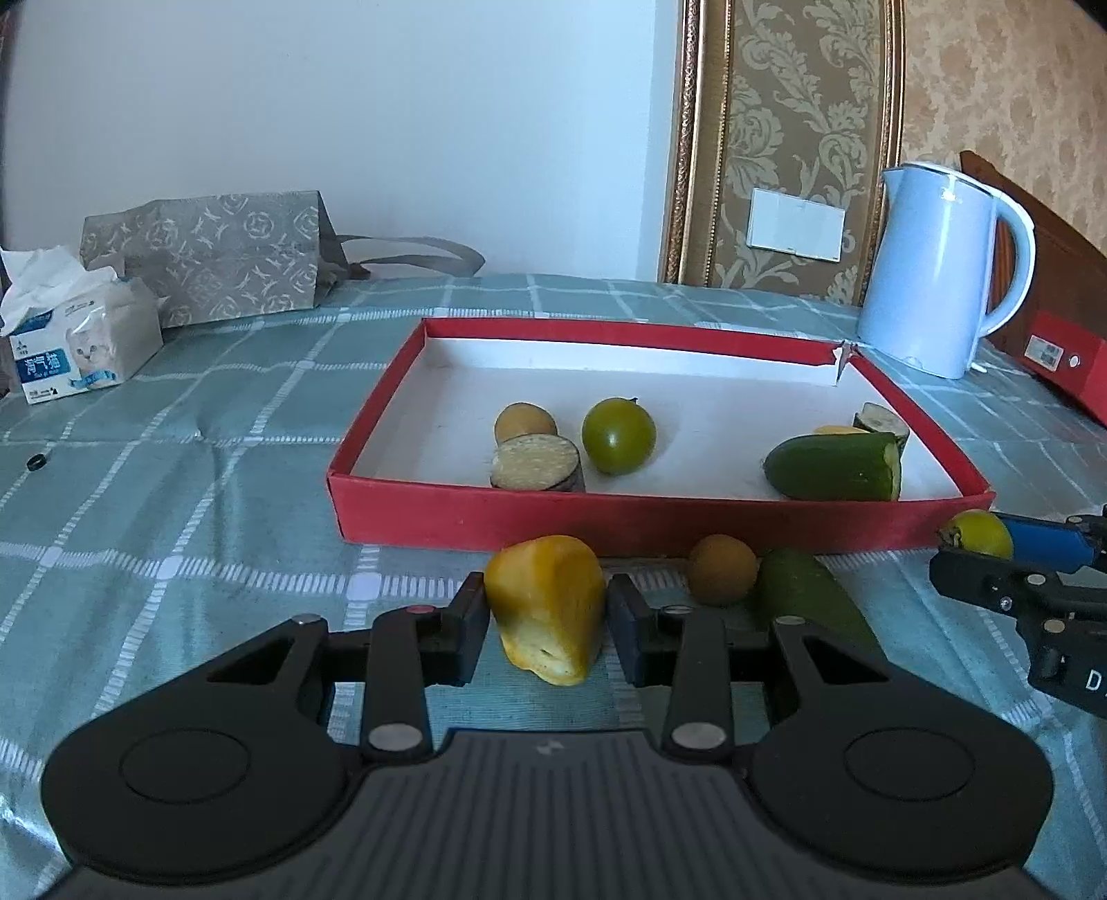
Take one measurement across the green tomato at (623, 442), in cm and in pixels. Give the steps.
Physical size: about 3.5 cm
Edges: (599, 402), (638, 467)
Apparent size = sqrt((638 - 599)^2 + (467 - 402)^2) = 76 px
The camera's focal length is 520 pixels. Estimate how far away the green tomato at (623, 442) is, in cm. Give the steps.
Depth = focal length * physical size / apparent size = 520 * 3.5 / 76 = 23.9 cm
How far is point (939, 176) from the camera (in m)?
0.37
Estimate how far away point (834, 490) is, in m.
0.21
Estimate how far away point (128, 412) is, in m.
0.28
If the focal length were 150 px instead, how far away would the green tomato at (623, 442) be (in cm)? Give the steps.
Depth = focal length * physical size / apparent size = 150 * 3.5 / 76 = 6.9 cm
